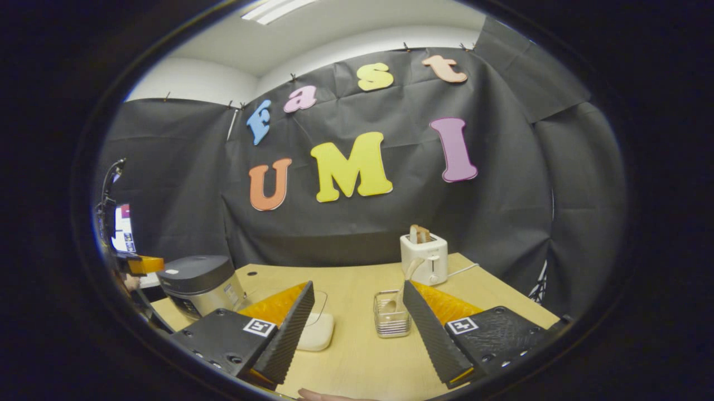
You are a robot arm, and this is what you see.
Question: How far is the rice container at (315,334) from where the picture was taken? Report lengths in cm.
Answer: Roughly 31.5 centimetres.

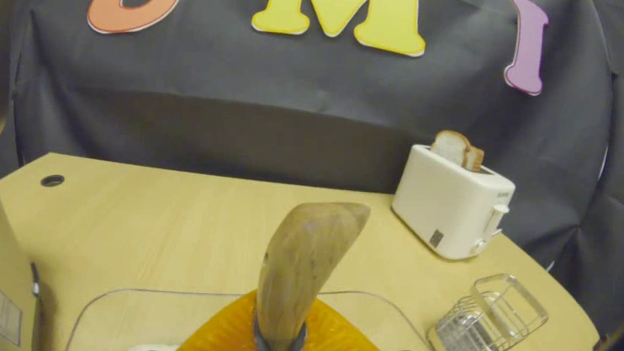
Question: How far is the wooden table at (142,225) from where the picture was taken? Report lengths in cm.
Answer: Roughly 35.0 centimetres.

